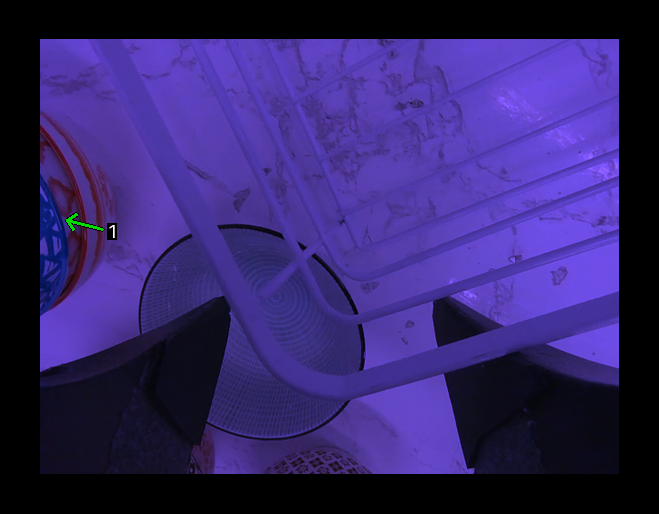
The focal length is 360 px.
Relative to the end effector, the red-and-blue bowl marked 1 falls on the left.
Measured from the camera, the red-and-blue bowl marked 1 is 15 cm away.
